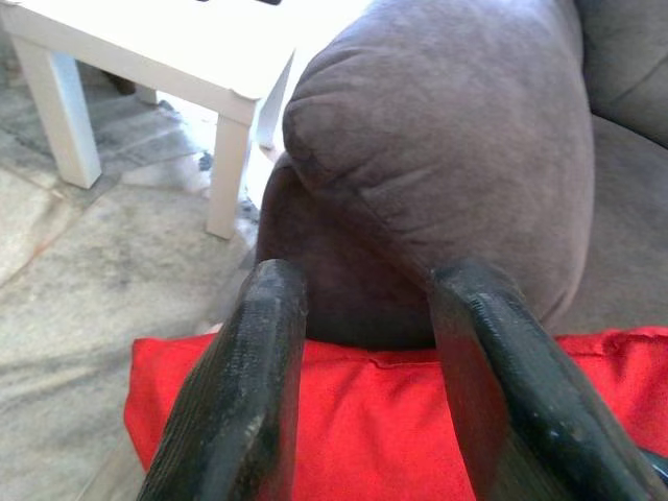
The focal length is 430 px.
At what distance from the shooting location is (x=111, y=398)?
23.91 inches

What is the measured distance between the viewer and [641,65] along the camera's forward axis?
23.52 inches

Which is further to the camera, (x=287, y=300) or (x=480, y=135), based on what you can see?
(x=480, y=135)

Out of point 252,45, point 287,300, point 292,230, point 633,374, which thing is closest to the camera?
point 287,300

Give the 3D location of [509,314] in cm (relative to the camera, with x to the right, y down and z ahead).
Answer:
(2.8, 1.1, 6.9)

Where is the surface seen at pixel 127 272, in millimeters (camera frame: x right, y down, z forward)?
(-356, 40, 712)

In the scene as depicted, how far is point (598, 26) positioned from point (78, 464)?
92.2 centimetres

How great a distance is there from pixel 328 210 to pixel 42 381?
55.0 cm

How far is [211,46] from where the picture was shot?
1.835 feet

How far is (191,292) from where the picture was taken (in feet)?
2.39

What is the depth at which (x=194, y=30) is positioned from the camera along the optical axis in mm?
566

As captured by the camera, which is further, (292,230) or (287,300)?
(292,230)

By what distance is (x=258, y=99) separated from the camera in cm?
54.0

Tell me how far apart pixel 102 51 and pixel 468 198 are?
1.677 ft

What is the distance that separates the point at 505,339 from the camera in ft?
0.21

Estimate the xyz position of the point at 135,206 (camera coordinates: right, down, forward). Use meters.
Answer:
(-0.379, -0.081, 0.785)

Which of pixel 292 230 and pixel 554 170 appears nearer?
pixel 554 170

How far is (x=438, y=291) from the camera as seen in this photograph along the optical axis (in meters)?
0.09

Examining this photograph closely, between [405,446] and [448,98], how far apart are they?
0.21 metres

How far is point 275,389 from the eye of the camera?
0.194 ft

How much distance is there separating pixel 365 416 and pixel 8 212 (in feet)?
2.43

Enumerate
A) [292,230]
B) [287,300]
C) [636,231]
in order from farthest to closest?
[636,231], [292,230], [287,300]

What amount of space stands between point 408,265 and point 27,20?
0.57m
